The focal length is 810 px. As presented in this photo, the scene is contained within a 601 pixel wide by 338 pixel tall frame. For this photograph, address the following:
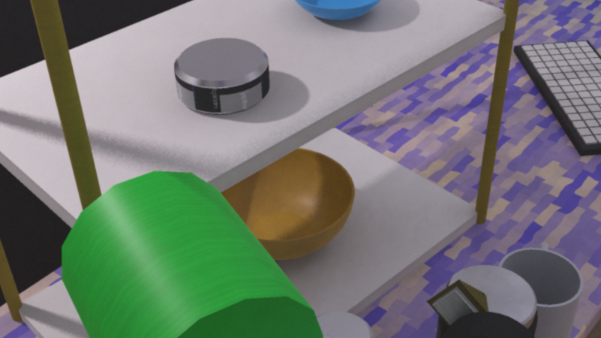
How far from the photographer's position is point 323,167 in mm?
1017

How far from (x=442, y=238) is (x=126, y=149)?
0.454m

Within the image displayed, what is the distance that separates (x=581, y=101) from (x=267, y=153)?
2.328 feet

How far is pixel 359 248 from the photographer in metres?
0.973

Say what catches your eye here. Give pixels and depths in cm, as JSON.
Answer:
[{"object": "can", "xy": [222, 76], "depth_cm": 69.9}, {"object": "keyboard", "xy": [583, 95], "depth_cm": 122.9}]

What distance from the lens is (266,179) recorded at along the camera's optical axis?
1.036 meters

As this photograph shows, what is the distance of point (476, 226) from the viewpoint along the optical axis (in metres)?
1.025

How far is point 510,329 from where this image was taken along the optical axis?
57.7 centimetres

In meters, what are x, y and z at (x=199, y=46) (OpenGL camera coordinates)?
(-0.093, 0.112, -0.741)

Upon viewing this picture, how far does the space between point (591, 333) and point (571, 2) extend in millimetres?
753

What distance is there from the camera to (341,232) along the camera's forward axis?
0.997 meters

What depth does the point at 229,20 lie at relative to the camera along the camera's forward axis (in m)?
0.857

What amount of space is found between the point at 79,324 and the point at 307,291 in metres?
0.255

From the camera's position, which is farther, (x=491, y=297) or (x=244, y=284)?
(x=491, y=297)

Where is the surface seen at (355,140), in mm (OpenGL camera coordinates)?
(78, 41, -1151)

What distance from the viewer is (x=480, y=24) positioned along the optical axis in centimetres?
83.7

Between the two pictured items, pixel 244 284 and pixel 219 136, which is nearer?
pixel 244 284
